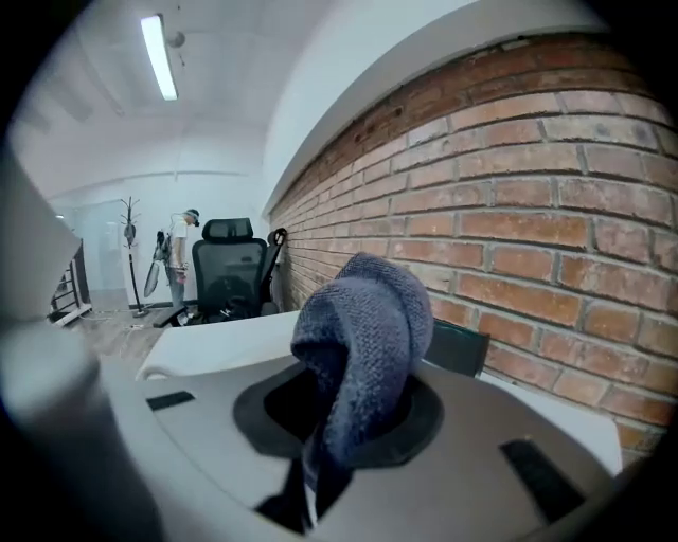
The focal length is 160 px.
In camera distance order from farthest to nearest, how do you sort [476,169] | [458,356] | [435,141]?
1. [435,141]
2. [476,169]
3. [458,356]

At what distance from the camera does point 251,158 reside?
2.249 metres

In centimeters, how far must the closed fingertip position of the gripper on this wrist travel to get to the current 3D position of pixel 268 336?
33.5

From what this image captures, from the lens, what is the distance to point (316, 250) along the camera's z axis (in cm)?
86.4

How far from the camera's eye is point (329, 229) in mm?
712

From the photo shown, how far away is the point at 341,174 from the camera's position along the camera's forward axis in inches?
23.84

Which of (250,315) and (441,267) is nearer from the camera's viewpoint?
(441,267)

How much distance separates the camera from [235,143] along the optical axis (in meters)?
2.035

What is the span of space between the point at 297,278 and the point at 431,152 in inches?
44.35

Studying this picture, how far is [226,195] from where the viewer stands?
2.178 metres

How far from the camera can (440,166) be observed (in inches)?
11.10

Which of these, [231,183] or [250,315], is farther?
[231,183]

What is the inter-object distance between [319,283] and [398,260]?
526mm

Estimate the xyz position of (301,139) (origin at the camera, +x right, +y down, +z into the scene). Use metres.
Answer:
(-0.185, -0.601, 0.599)

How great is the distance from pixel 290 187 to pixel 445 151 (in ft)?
4.280

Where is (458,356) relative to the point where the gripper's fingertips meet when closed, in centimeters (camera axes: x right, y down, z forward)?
(18.7, 8.0, 9.3)

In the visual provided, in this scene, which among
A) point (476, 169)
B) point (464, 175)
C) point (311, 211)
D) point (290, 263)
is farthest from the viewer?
point (290, 263)

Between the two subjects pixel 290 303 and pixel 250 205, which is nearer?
pixel 290 303

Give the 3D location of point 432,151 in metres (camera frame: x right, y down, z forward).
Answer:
(0.207, -0.272, 0.287)

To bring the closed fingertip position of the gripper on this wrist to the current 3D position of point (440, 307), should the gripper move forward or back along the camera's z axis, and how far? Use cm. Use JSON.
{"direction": "forward", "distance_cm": 20.6}

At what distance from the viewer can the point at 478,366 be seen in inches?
6.49

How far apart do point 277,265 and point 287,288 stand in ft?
1.341

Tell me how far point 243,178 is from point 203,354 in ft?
9.872

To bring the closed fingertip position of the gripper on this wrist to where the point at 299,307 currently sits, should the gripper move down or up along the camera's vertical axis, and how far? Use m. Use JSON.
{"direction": "down", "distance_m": 0.238}

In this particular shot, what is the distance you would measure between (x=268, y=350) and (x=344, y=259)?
0.416m

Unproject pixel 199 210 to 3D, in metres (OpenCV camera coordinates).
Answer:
(-2.298, -0.978, 1.992)

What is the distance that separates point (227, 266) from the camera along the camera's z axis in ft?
3.109
